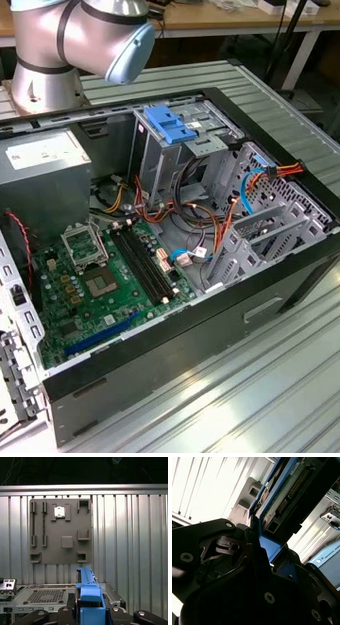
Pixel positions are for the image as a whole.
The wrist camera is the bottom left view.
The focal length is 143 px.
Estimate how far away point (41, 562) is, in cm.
47.0
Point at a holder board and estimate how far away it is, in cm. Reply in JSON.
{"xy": [60, 532], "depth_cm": 47.0}
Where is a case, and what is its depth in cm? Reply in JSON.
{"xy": [53, 595], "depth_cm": 36.7}
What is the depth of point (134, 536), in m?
0.482
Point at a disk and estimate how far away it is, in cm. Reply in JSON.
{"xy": [87, 589], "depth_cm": 13.3}
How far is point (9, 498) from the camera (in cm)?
48.0
